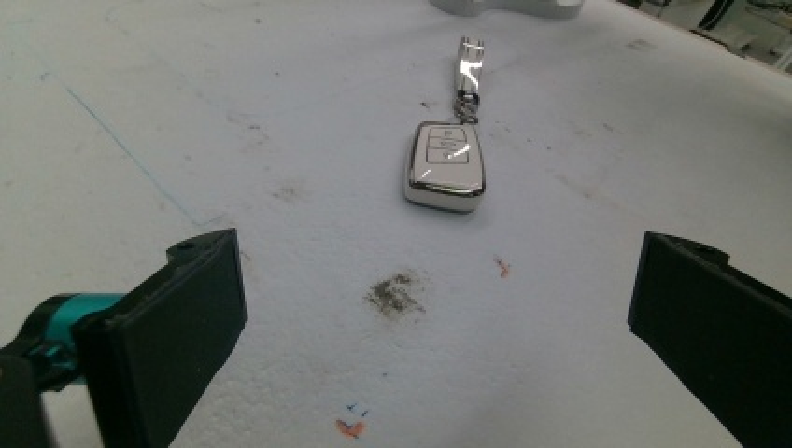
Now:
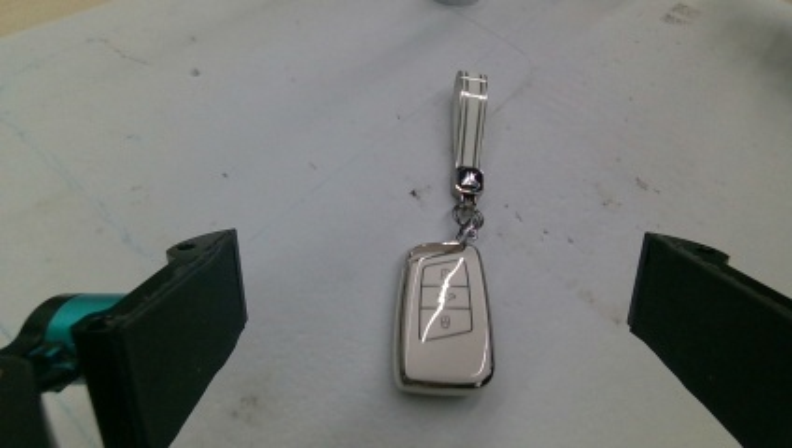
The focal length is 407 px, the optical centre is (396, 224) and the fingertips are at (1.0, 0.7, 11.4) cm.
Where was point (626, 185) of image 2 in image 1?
[595, 126]
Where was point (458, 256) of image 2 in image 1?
[458, 126]
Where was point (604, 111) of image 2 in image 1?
[578, 85]
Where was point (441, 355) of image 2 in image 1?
[443, 173]
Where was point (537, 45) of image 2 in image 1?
[524, 44]
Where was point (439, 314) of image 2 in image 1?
[443, 151]
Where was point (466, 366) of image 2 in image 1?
[462, 181]
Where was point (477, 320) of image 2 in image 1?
[472, 159]
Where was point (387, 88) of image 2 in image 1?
[405, 49]
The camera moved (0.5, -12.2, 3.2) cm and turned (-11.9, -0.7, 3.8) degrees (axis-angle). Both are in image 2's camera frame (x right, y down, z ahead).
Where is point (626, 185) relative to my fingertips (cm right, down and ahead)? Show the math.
Match in image 1: (595, 126)
Lens distortion: small
With the camera's turn undone = (595, 126) rotated by (11.9, 0.7, -3.8) degrees = (607, 15)
Disparity in y = 15 − 185 = -170 px
Pixels from centre = 15 − 224 = -209 px
Depth = (focal length × move down − pixels from centre × move ahead) / disparity = (407 × (-12.2) − (-209) × 3.2) / (-170) = (-4965.4 − (-668.8)) / (-170) = -4296.6 / (-170) = 25.3 cm
Right of the camera = (x − centre x) × depth / focal length = (626 − 396) × 25.3 / 407 = 14.3 cm
Down from the camera = (y − centre y) × depth / focal length = (185 − 224) × 25.3 / 407 = -2.4 cm
From the fingertips = (right, down, depth) − fingertips = (14.3, -2.4, 25.3) − (1.0, 0.7, 11.4) = (13.3, -3.1, 13.9) cm
Between the fingers? no
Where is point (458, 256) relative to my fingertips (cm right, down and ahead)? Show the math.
Match in image 1: (458, 126)
Lens distortion: small
With the camera's turn undone = (458, 126) rotated by (11.9, 0.7, -3.8) degrees = (458, 26)
Disparity in y = 26 − 256 = -230 px
Pixels from centre = 26 − 224 = -198 px
Depth = (focal length × move down − pixels from centre × move ahead) / disparity = (407 × (-12.2) − (-198) × 3.2) / (-230) = (-4965.4 − (-633.6)) / (-230) = -4331.8 / (-230) = 18.8 cm
Right of the camera = (x − centre x) × depth / focal length = (458 − 396) × 18.8 / 407 = 2.9 cm
Down from the camera = (y − centre y) × depth / focal length = (256 − 224) × 18.8 / 407 = 1.5 cm
From the fingertips = (right, down, depth) − fingertips = (2.9, 1.5, 18.8) − (1.0, 0.7, 11.4) = (1.9, 0.8, 7.4) cm
Between the fingers? no
